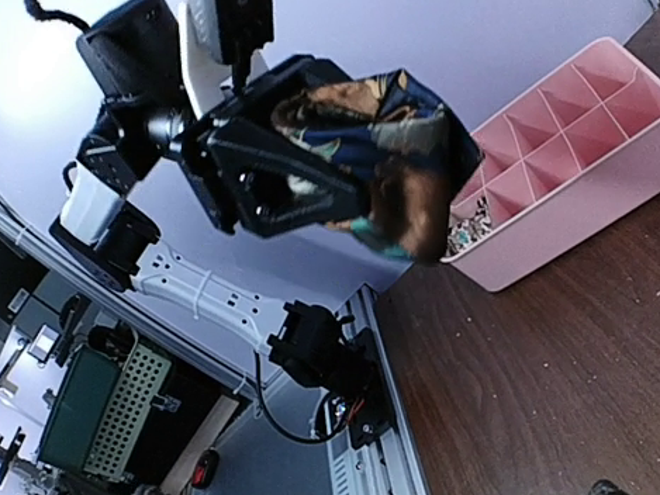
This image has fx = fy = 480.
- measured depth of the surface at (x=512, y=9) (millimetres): 636
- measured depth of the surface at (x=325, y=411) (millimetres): 662
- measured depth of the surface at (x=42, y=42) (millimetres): 585
